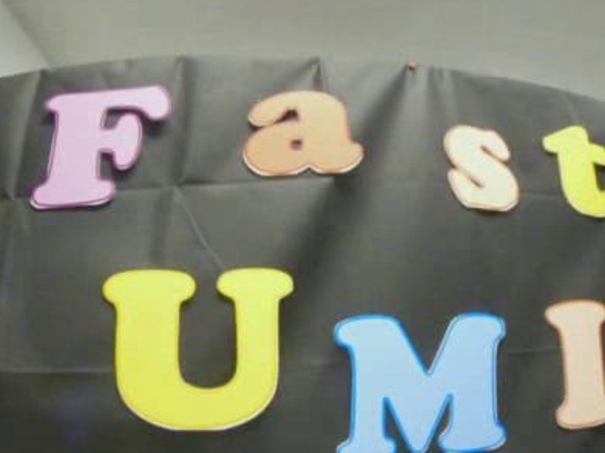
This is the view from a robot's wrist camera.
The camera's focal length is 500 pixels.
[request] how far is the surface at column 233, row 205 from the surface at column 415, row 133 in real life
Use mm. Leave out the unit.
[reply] 490
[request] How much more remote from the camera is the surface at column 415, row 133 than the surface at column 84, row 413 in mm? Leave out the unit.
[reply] 417
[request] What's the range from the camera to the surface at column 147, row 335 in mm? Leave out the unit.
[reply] 841
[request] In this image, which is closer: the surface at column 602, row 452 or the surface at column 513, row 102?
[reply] surface at column 602, row 452
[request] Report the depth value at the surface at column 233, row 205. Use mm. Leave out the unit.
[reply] 1012
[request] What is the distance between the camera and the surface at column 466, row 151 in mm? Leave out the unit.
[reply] 1160
